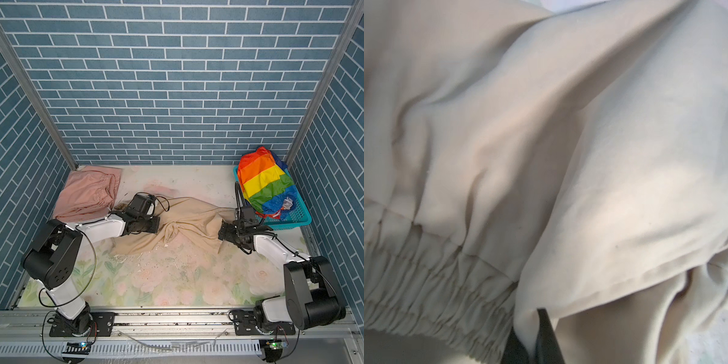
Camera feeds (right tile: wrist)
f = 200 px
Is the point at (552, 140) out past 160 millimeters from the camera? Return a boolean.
False
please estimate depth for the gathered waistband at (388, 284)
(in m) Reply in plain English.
The camera is separated from the gathered waistband at (388, 284) by 0.094 meters.
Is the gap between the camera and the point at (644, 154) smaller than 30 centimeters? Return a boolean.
True
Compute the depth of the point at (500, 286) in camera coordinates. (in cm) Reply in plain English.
From the lens, the point at (500, 286) is about 10.9 centimeters away.
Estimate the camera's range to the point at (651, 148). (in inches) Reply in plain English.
The point at (651, 148) lies at roughly 4.7 inches from the camera.
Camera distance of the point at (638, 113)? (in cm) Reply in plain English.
From the viewpoint of this photo, the point at (638, 113) is 12.7 centimeters away.
